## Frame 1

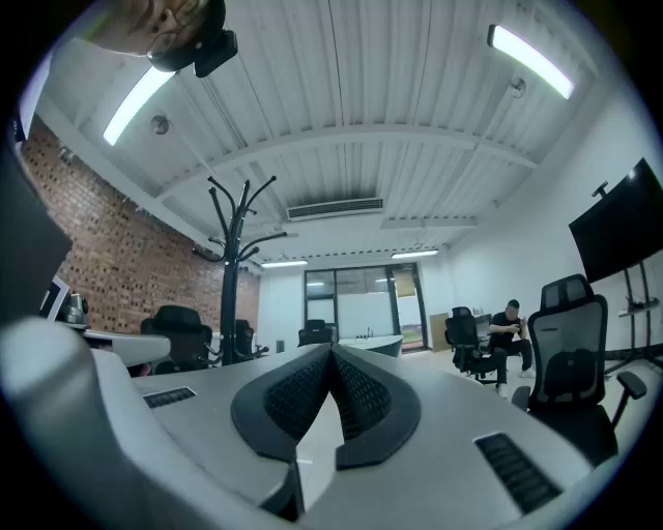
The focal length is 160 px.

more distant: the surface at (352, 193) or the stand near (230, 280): the surface at (352, 193)
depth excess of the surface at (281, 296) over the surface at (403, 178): 3.40 m
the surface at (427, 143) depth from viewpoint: 1.87 m
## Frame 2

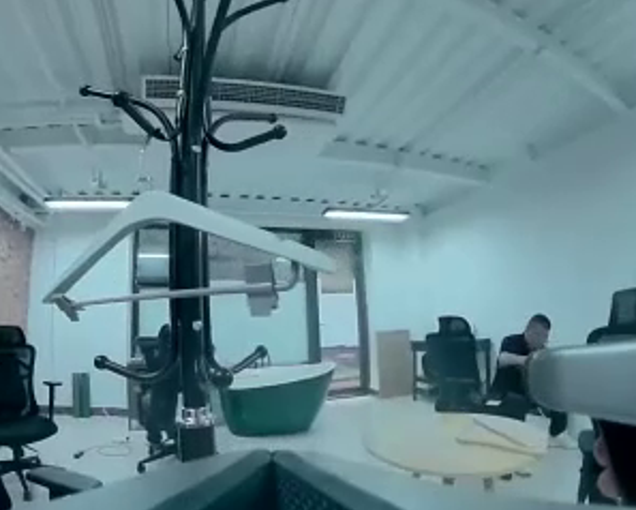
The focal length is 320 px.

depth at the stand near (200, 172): 0.59 m
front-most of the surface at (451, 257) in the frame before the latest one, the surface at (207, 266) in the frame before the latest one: the surface at (207, 266) in the frame before the latest one
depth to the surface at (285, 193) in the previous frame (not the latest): 2.97 m
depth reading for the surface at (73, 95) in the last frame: 2.64 m
